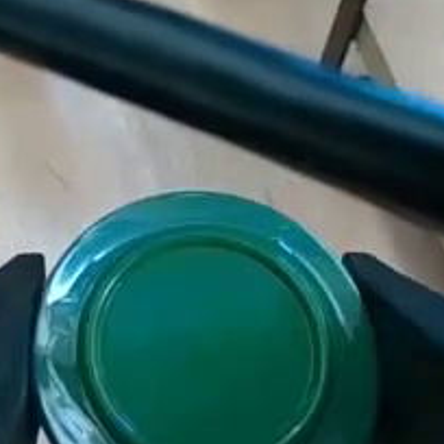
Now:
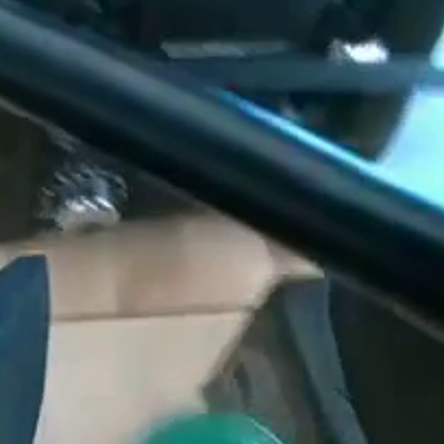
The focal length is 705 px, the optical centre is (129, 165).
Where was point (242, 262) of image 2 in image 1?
out of view
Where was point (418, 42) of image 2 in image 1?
out of view
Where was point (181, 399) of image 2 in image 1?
out of view
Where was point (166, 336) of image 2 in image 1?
out of view
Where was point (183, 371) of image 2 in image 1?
out of view
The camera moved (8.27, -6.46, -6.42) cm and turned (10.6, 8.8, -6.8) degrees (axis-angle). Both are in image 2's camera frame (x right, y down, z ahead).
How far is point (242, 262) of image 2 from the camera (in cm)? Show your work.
Same point in image 1: out of view, so can't triangulate
Depth: about 37.0 cm
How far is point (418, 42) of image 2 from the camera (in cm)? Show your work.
Same point in image 1: out of view, so can't triangulate
Depth: about 28.8 cm
